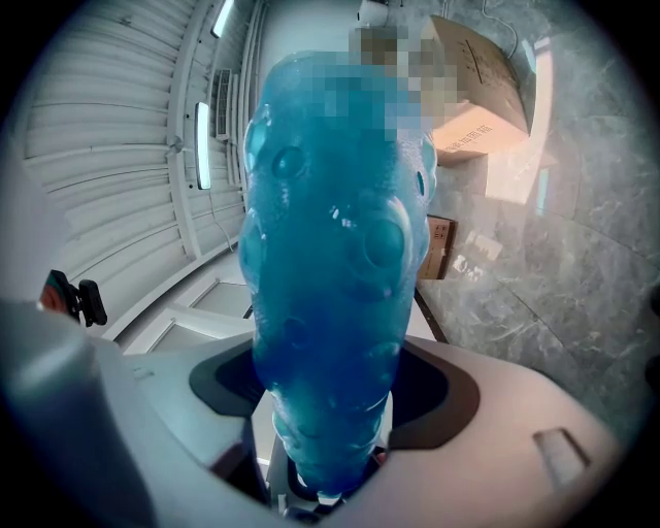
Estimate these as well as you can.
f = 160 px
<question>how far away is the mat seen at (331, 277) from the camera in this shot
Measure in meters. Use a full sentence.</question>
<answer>The mat seen at (331, 277) has a depth from the camera of 0.047 m.</answer>
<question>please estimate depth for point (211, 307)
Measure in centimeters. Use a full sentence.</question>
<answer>Point (211, 307) sits 150.1 cm from the camera.</answer>
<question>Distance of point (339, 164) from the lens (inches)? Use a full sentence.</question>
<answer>Point (339, 164) has a depth from the camera of 1.7 in.</answer>
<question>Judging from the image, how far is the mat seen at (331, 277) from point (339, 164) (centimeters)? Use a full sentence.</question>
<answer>Point (339, 164) lies at a distance from the mat seen at (331, 277) of about 3.5 cm.</answer>
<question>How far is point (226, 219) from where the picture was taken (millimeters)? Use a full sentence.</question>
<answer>The range from the camera to point (226, 219) is 2333 mm.</answer>
